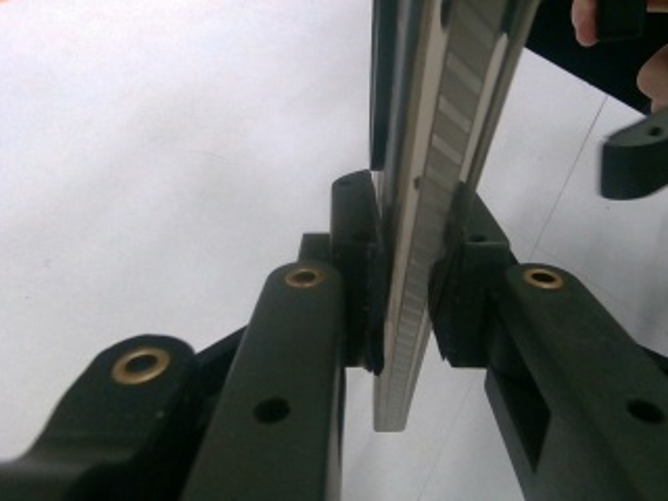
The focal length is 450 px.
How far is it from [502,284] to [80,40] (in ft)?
1.14

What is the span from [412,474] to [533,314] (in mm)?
171

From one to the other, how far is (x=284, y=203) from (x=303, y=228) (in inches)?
0.82

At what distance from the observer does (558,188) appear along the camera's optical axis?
348mm

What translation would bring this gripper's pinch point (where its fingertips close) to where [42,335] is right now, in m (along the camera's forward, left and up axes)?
(0.104, 0.142, -0.042)

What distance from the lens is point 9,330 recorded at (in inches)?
8.27

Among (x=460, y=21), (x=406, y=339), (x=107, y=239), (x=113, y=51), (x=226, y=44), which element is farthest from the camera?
(x=226, y=44)

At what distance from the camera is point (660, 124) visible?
4.27 inches

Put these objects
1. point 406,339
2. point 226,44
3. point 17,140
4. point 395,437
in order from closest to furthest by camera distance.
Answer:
point 406,339 → point 395,437 → point 17,140 → point 226,44

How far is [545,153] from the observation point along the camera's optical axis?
369 mm

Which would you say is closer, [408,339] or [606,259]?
[408,339]

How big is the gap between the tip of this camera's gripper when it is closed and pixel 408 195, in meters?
0.03

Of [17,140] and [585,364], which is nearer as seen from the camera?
[585,364]

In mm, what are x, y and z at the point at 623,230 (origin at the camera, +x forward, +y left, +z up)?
(338, -227, 16)

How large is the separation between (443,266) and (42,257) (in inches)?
8.53

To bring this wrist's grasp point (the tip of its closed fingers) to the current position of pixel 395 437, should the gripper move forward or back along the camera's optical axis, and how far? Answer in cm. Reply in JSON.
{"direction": "forward", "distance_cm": 11.1}

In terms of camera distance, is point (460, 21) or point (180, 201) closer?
point (460, 21)

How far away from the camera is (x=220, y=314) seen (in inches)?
9.21

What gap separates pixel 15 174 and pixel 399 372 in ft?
0.80

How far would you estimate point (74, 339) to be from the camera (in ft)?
0.70

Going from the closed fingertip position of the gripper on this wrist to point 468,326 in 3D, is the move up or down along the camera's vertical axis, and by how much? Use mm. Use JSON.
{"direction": "down", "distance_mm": 20}

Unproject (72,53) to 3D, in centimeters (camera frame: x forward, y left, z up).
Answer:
(31.3, 17.3, 13.1)

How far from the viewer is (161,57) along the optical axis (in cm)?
32.9

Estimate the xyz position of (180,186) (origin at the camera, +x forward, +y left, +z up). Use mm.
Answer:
(271, 89, 37)

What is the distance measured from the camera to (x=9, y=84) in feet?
0.94

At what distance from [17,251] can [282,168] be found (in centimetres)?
14.8

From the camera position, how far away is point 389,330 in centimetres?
10.2
